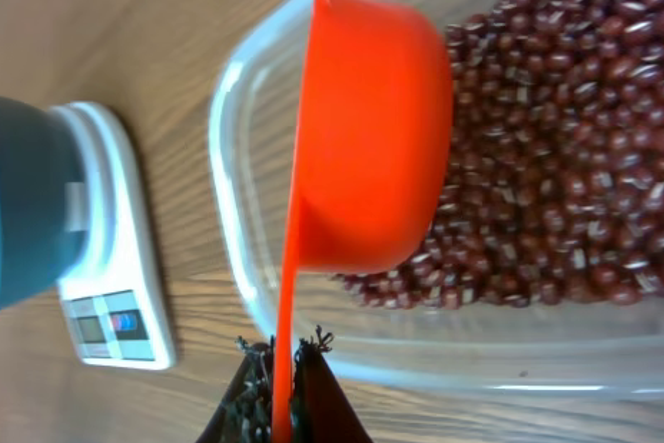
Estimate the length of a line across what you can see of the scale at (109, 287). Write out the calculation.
True size ≈ 21.1 cm
Edge pixels: (73, 104), (125, 365)
Apparent size = √((125 - 73)² + (365 - 104)²) = 266 px
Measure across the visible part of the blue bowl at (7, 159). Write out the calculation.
True size ≈ 14.0 cm
Edge pixels: (7, 99), (12, 304)
Apparent size = √((12 - 7)² + (304 - 99)²) = 205 px
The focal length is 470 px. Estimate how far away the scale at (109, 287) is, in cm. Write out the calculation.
Distance = focal length × true size / apparent size = 470 × 21.1 / 266 = 37.3 cm
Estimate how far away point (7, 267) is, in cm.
29.1
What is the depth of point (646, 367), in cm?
14.8
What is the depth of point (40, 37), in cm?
48.9
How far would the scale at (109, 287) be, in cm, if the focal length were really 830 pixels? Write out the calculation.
Distance = focal length × true size / apparent size = 830 × 21.1 / 266 = 65.8 cm
